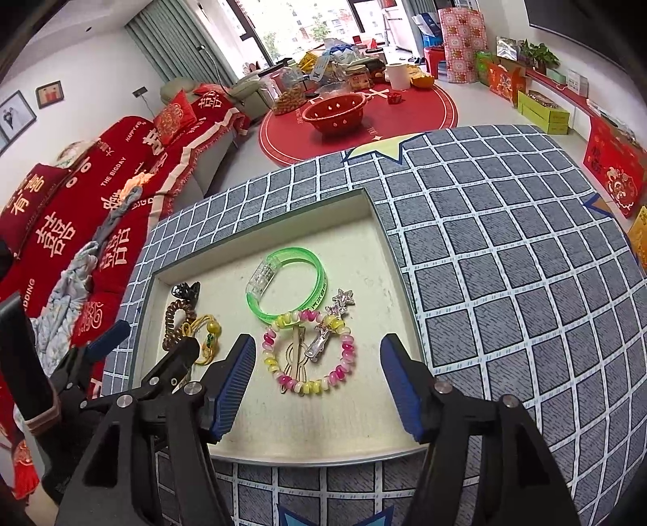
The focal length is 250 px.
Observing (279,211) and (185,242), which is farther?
(185,242)

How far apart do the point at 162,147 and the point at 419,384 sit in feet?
7.449

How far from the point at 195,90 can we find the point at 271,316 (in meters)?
2.716

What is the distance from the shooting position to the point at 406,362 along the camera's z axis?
0.092 meters

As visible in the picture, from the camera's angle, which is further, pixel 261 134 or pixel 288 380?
pixel 261 134

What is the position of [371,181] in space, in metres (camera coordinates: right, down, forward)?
(0.063, -0.110, 0.269)

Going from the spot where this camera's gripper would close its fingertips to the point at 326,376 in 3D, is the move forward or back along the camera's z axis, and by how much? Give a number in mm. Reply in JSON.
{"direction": "forward", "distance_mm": 41}

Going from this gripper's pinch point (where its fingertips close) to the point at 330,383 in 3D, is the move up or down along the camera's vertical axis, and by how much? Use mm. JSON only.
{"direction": "down", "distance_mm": 40}

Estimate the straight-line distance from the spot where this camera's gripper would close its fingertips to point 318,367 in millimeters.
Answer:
59

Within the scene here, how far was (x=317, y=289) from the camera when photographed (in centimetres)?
20.0

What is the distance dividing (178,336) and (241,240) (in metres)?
0.123

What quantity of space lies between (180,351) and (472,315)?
20.6 cm

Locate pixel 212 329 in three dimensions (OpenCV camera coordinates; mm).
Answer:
(-100, 51, 222)

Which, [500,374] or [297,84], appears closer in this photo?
[500,374]

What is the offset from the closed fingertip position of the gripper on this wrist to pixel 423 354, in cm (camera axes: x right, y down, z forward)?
(6.1, 0.8, 0.1)

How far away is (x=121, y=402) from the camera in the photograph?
6.0cm

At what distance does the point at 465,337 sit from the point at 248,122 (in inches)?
94.39

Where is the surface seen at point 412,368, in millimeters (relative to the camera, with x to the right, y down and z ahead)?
(38, 36, 88)

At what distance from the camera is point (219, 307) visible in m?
0.247

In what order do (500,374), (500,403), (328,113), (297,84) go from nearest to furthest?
(500,403), (500,374), (328,113), (297,84)

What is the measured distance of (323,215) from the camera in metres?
0.235

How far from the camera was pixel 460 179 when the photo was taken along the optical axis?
222 millimetres

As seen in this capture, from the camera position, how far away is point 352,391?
161 mm

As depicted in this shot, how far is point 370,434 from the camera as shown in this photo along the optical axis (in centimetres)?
14.1

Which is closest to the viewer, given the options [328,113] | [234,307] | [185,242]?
[234,307]

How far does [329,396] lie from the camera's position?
0.539ft

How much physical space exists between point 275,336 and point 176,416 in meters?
0.131
